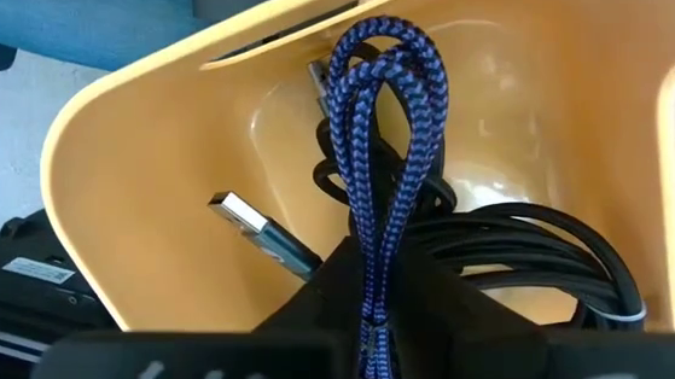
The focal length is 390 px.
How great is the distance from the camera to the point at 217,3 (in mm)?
137

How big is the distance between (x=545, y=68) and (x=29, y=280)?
307 mm

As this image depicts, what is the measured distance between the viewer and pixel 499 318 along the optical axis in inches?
2.47

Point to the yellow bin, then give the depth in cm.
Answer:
(141,146), 10.9 cm

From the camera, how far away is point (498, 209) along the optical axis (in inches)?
4.69

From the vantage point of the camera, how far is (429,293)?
0.07 m

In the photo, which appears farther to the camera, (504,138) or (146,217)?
(504,138)

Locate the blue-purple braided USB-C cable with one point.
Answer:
(380,134)

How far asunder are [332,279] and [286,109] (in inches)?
3.50

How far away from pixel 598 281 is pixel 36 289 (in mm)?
297

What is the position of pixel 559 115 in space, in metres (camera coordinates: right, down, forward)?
(0.074, -0.025, 0.131)

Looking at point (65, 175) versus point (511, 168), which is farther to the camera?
point (511, 168)

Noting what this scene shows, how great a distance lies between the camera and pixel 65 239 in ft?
0.32

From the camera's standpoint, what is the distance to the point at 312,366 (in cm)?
3.6

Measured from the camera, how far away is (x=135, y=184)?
0.364 ft

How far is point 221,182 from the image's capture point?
14.6 cm

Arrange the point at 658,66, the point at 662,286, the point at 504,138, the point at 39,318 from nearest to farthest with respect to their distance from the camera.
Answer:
1. the point at 658,66
2. the point at 662,286
3. the point at 504,138
4. the point at 39,318

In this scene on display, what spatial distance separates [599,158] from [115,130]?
5.32 inches

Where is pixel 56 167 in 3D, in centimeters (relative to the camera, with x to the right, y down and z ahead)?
(-6.6, -0.5, 9.0)

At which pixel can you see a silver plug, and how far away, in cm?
[255,227], 11.2 cm
